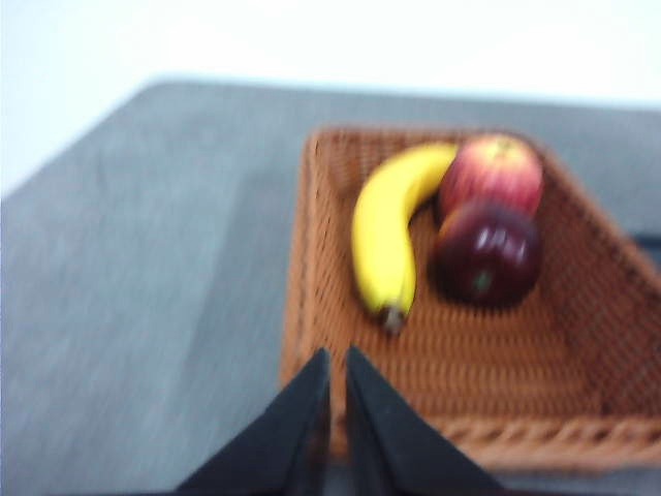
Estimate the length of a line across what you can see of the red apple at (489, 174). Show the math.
Actual span ≈ 6.8 cm
Endpoints: (444, 175), (542, 174)
Apparent span = √((542 − 444)² + (175 − 174)²) = 98 px
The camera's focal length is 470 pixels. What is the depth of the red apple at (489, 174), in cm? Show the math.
Distance = focal length × actual span ÷ apparent span = 470 × 6.8 ÷ 98 = 32.6 cm
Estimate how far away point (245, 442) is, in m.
0.079
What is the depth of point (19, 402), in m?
0.239
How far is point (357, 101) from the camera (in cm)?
67.1
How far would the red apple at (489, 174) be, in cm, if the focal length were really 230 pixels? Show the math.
Distance = focal length × actual span ÷ apparent span = 230 × 6.8 ÷ 98 = 16.0 cm
